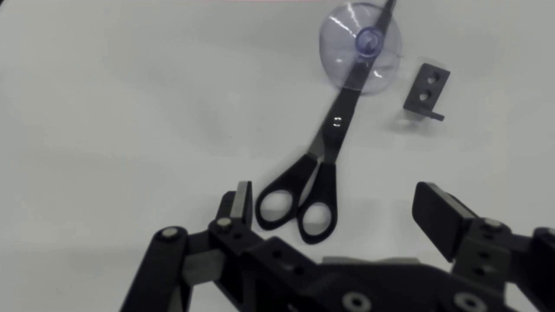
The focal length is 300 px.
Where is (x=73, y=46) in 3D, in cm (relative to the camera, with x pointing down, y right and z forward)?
(-5.7, -10.4, 15.5)

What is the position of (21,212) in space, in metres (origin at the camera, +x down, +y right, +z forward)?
(0.034, -0.152, 0.179)

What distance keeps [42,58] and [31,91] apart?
0.019 metres

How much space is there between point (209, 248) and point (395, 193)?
128 millimetres

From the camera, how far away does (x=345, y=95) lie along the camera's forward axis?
0.166 metres

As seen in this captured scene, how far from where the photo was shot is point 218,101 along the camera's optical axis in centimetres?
16.6

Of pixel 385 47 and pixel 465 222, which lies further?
pixel 385 47

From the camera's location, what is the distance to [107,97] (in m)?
0.163

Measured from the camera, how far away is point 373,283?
8.1 cm

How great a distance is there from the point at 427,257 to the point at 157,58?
21.0cm

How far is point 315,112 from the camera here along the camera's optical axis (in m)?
0.170

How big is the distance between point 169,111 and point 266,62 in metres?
0.060

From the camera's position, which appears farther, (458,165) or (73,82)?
(458,165)

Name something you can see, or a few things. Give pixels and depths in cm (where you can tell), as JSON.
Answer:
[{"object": "clear suction cup", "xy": [336, 52]}, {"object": "small dark bracket", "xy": [426, 89], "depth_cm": 16.7}]

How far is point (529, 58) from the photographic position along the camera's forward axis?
16.6 centimetres

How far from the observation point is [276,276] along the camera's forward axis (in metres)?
0.082

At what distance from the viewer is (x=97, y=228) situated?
0.184m

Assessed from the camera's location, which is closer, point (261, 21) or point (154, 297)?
point (154, 297)
